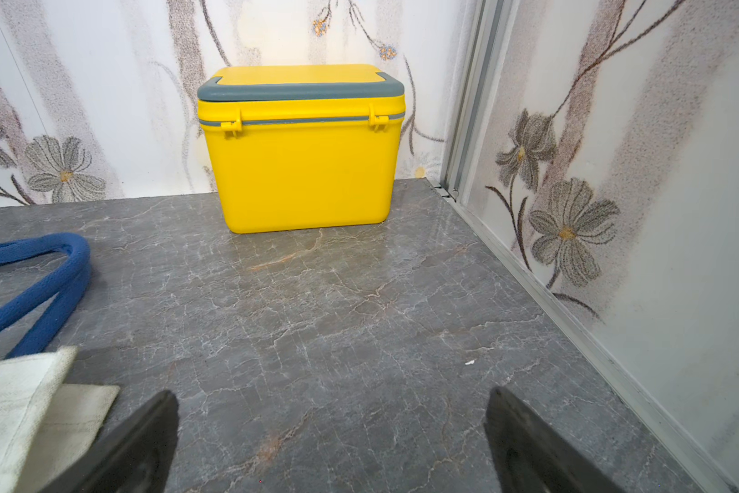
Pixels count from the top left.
Prompt: Specify the displacement of the fingertips to the yellow box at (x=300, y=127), resolved along the gripper's left-right, up-down and forward-back axes. (Unit: cm)
Response: left: 3.0 cm / up: 3.9 cm / forward: 26.4 cm

